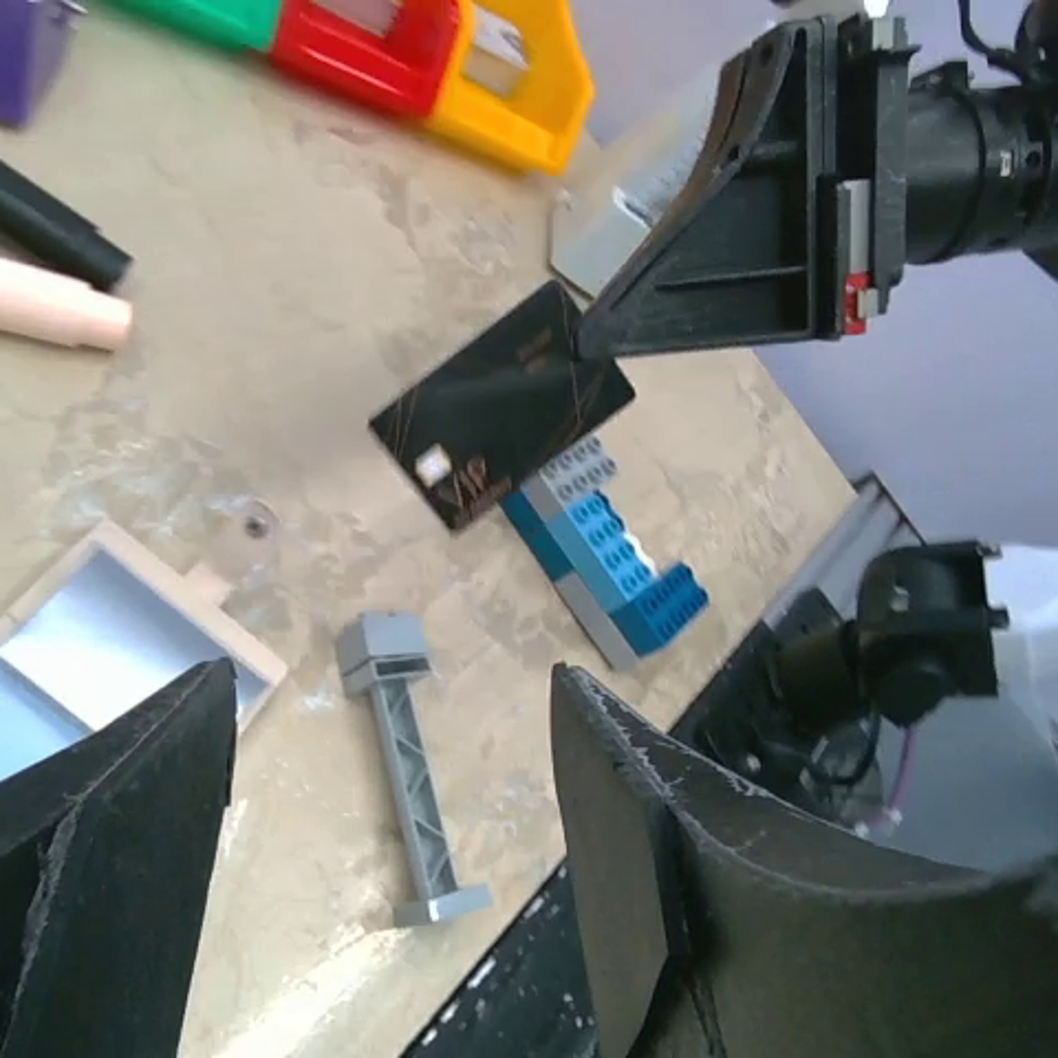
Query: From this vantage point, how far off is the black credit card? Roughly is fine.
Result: 297 mm
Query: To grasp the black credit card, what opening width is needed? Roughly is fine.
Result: 49 mm
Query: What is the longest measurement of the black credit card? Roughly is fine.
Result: 71 mm
